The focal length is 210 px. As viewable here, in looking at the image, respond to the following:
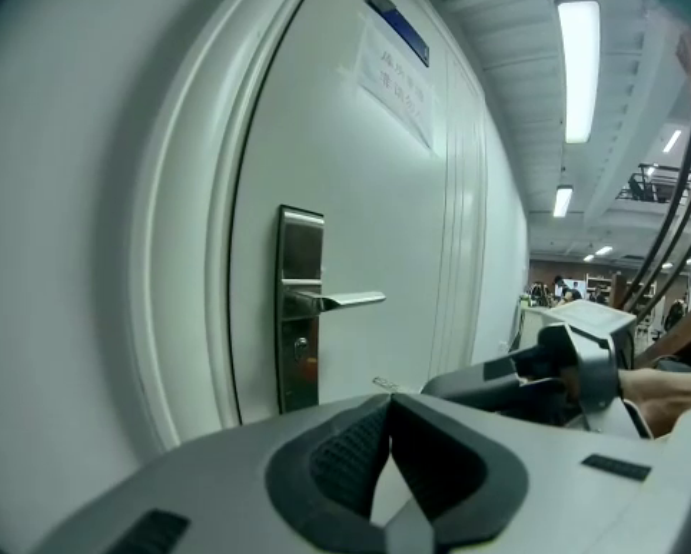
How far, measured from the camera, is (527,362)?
119mm

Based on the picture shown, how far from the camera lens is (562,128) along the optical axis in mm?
1138

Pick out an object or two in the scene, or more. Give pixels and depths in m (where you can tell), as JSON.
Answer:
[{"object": "paper notice", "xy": [394, 69]}, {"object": "plate", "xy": [299, 305], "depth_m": 0.307}]

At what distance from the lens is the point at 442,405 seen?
8.1 cm

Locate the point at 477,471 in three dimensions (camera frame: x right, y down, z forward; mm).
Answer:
(37, 59, 42)

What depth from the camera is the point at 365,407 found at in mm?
88

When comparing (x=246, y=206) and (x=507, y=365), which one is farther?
(x=246, y=206)

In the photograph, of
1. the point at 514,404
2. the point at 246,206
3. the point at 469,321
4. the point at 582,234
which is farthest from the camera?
the point at 582,234

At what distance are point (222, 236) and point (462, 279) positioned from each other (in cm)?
78.6

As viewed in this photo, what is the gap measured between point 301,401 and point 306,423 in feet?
0.937

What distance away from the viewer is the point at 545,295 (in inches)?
86.70

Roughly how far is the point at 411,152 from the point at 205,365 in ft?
1.880

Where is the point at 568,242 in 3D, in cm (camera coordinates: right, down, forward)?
(396.1, -71.2, 263.2)

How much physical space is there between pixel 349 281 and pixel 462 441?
33.4cm

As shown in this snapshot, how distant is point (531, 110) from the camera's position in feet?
3.789

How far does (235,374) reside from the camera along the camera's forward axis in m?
0.261

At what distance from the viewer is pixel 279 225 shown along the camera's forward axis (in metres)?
0.288

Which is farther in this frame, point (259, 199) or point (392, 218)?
point (392, 218)
